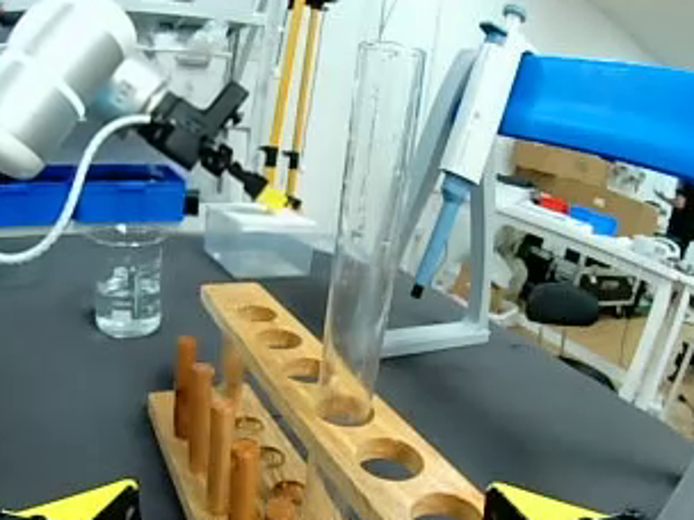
From where this photo was taken, how far away is the point at (286, 122)?

7.7 ft.

From this vantage point, how far off is the point at (343, 340)?

0.5 ft.

Let me know the depth of the point at (496, 313).

7.6 ft.

Depth reading at the point at (170, 126)?

1.6 ft.

How far off is the point at (542, 197) from whoever took this picture?

7.3 ft.

Could you work out the distance between the point at (170, 126) and the point at (245, 293)?

1.0 ft.

Determine the distance from the point at (542, 197) to the point at (343, 340).

7.5 ft.

